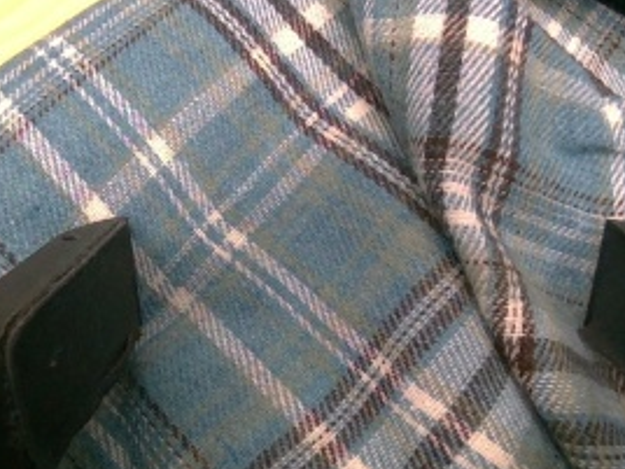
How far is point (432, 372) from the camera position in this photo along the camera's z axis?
0.307ft

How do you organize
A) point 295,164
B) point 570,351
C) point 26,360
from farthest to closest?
point 295,164 > point 570,351 > point 26,360

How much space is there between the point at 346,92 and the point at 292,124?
0.048 feet

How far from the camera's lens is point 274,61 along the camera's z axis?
4.45 inches

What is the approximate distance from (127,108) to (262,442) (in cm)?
7.2

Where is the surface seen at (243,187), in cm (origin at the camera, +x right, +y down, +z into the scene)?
(-1.4, -1.0, 10.6)

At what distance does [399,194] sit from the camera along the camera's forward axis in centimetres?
10.5

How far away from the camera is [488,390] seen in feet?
0.304

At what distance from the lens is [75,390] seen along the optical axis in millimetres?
70

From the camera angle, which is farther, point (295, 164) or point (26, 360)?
point (295, 164)

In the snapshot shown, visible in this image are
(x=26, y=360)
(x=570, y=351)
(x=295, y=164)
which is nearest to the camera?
(x=26, y=360)

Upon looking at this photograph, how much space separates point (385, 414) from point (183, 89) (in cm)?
7.7

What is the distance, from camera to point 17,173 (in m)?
0.102

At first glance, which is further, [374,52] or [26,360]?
[374,52]

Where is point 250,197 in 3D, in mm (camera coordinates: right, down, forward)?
(-13, -8, 106)

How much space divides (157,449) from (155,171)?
0.053 metres

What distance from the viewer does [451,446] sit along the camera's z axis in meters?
0.089

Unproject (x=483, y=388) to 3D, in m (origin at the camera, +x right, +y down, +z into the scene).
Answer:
(0.031, 0.028, 0.093)

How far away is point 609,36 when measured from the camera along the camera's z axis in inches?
4.48

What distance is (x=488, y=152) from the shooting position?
9.5cm

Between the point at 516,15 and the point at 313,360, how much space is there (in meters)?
0.076

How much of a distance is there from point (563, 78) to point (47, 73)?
0.361ft

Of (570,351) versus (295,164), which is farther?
(295,164)
